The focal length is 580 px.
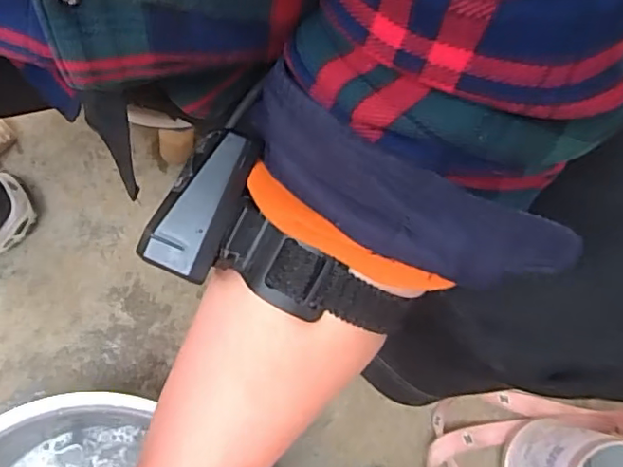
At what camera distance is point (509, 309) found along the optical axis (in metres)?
0.29

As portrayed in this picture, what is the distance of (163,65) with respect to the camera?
0.25 meters

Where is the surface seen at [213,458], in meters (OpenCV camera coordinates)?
(-0.045, 0.101, 0.255)

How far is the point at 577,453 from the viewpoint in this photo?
1.815ft

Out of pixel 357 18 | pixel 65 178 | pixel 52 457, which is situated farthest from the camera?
pixel 65 178

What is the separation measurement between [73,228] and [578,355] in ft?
1.76

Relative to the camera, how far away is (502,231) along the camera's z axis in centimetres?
21.7

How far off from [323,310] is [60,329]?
0.47m

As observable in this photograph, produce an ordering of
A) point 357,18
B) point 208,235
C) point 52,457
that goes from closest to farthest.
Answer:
point 357,18 < point 208,235 < point 52,457

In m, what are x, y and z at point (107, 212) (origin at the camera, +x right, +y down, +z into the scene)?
(-0.236, -0.024, 0.636)

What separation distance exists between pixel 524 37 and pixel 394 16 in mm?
35

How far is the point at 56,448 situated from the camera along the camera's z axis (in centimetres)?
56.0

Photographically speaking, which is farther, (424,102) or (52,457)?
(52,457)

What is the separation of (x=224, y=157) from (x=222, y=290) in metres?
0.06

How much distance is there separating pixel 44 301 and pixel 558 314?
53.9 centimetres

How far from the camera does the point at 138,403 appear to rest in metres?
0.52

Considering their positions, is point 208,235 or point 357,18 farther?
point 208,235

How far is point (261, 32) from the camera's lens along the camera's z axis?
0.23 metres

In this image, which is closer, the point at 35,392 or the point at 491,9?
the point at 491,9

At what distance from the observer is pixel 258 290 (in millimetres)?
249

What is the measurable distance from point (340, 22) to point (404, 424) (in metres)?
0.53

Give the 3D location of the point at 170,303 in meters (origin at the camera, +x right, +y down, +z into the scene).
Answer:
(-0.159, 0.077, 0.624)

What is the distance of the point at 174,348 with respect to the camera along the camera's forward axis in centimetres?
61.9
